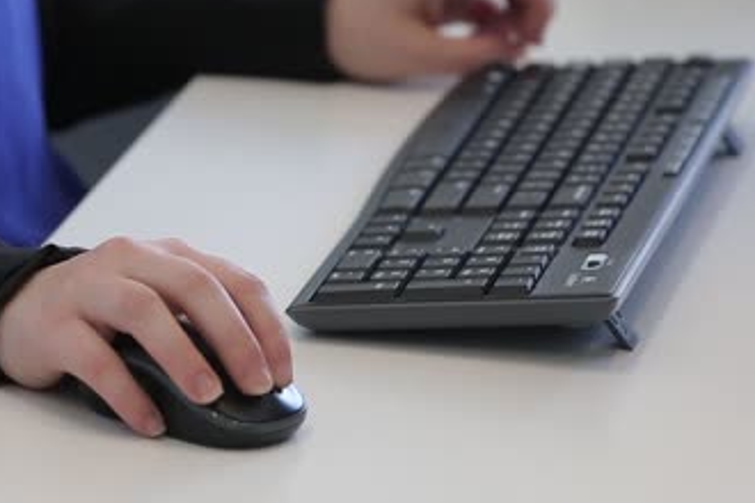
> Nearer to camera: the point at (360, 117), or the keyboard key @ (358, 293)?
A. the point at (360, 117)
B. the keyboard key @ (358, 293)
B
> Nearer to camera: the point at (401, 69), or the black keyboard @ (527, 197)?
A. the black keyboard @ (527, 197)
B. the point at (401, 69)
A
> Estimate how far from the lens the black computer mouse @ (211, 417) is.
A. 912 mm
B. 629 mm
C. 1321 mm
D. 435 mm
C
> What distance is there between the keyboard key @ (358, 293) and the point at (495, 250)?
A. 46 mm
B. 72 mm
B
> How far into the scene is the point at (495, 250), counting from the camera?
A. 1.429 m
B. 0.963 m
A
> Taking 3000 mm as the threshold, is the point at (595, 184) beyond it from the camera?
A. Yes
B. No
B
